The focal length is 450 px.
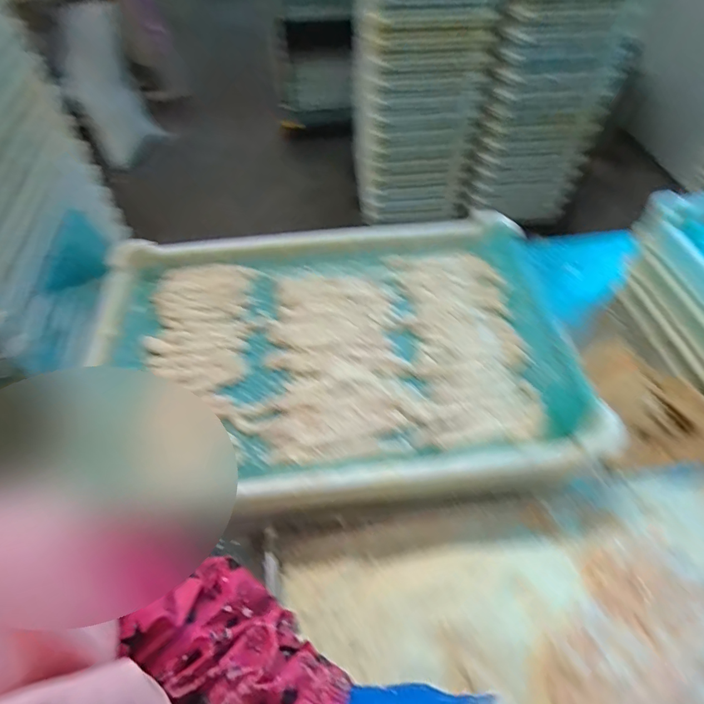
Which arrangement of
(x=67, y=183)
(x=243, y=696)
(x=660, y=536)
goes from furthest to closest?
(x=67, y=183), (x=660, y=536), (x=243, y=696)

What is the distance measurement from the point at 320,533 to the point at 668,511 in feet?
1.308

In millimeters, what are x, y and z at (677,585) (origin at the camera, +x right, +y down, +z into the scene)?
(325, 233, 445)

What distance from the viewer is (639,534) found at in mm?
493

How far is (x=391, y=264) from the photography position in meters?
0.685

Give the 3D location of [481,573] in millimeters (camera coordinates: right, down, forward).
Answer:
(139, 238, 479)

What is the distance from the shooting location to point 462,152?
1805 millimetres

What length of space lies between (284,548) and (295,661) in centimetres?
20.7

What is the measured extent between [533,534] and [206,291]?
0.535 metres

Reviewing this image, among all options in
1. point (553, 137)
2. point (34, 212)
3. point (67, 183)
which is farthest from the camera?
point (553, 137)

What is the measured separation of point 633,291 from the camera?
0.765 meters

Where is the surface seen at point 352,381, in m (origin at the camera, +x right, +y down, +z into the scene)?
(0.001, 0.035, 0.535)

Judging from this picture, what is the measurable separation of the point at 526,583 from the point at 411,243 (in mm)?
466

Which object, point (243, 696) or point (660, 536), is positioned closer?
point (243, 696)

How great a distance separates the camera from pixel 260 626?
0.306 metres

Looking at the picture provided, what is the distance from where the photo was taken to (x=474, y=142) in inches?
69.86

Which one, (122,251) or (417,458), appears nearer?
(417,458)

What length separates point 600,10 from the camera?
4.624ft

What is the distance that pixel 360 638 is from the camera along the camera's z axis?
445mm

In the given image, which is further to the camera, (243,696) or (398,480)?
(398,480)

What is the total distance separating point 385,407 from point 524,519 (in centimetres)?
20.9

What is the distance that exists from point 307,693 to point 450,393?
334 millimetres

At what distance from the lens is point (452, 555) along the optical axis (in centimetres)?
49.3
